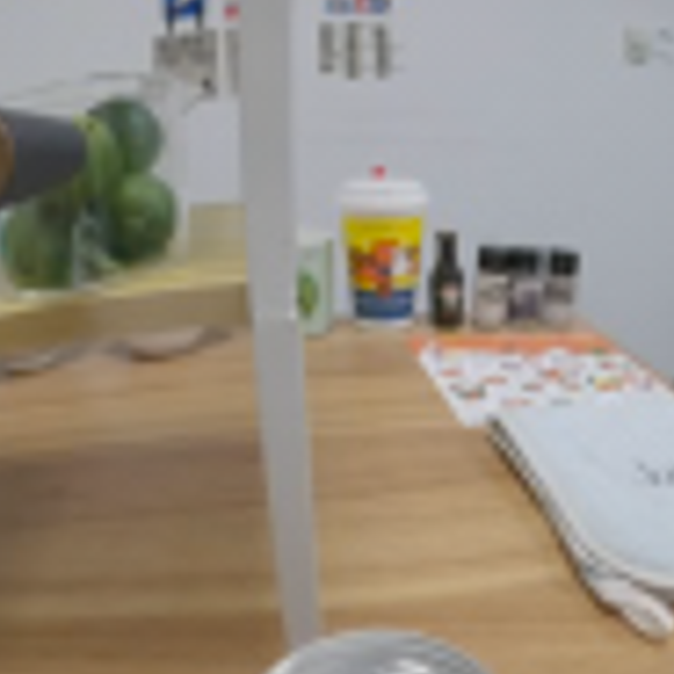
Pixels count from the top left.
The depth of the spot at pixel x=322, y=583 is 275 mm.
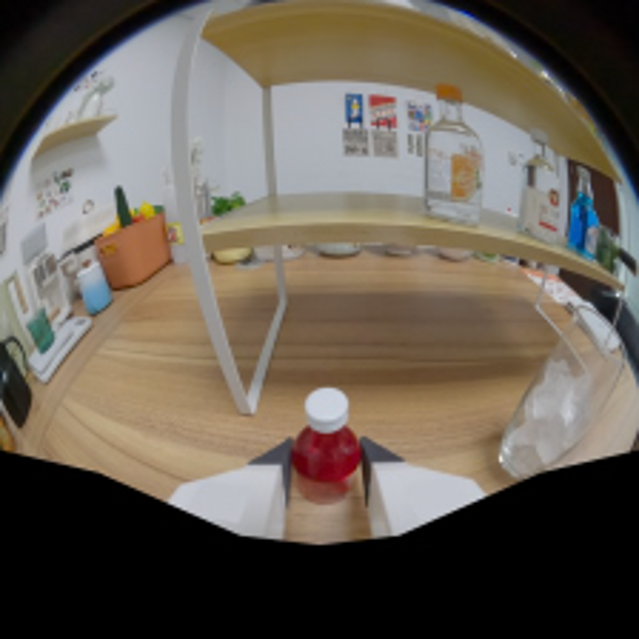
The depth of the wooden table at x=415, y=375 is 238 mm.
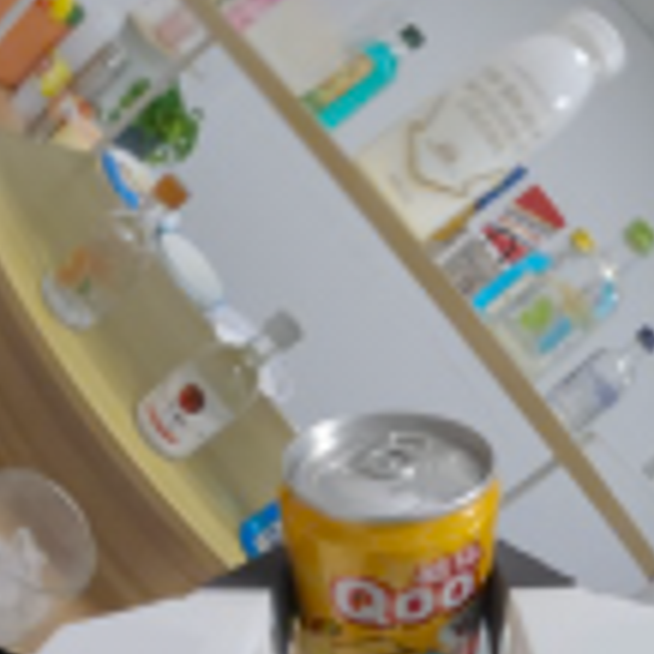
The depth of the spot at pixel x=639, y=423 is 1974 mm.
